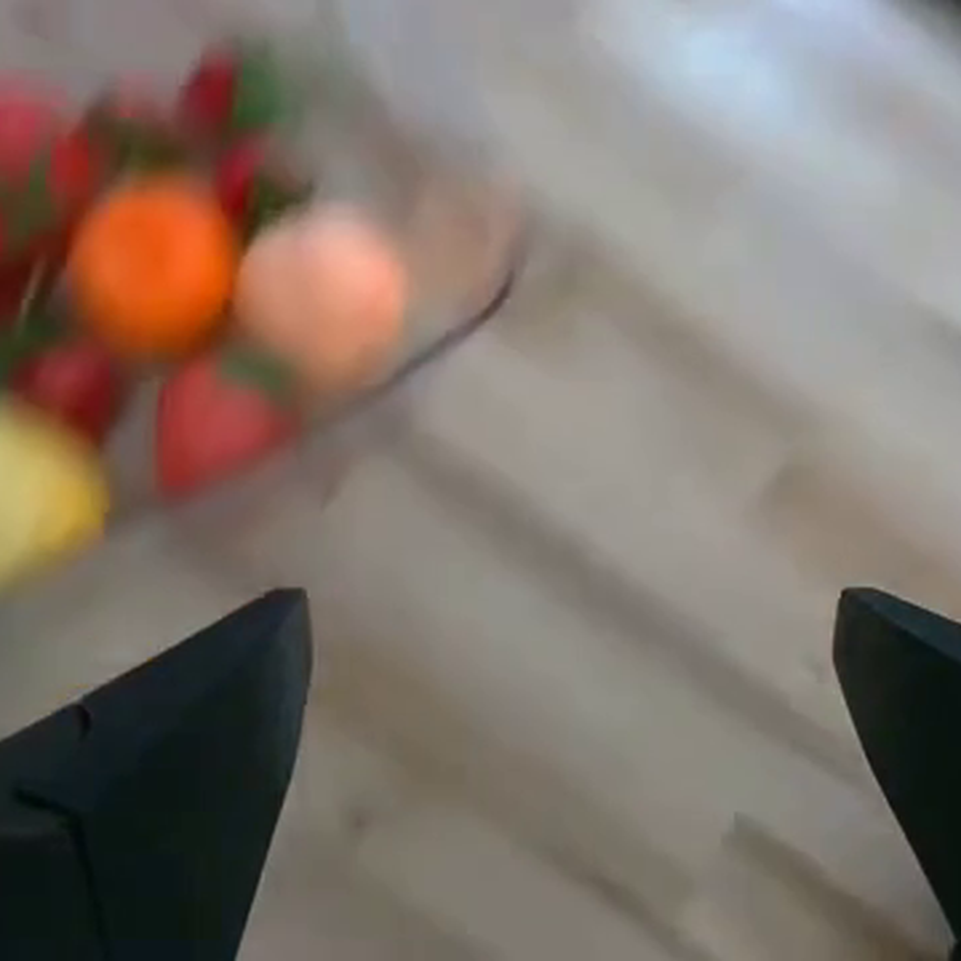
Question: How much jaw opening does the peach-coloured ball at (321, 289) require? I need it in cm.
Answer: That'd be about 5.5 cm.

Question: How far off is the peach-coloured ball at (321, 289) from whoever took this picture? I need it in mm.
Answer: Around 270 mm.

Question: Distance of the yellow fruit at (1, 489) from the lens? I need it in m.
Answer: Somewhere near 0.239 m.

